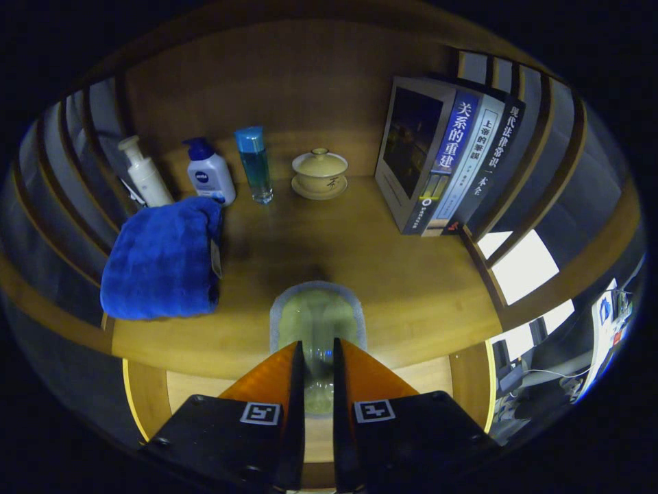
Next, the distance between the blue towel at [162, 259] and point [260, 241].
Answer: About 136mm
how far is point [185, 108] from point [429, 208] in real life
Answer: About 394mm
How far away from the viewer does the blue towel at [162, 259] sit?
Answer: About 198mm
camera to point [260, 241] distance pls
Answer: About 296mm
I'm checking: point [312, 154] further than 200mm from the camera?
Answer: Yes
Can you tell how far point [429, 208] is from the camera?
Answer: About 270mm
Give the depth of point [156, 381] relative to the camera.
Answer: About 209mm
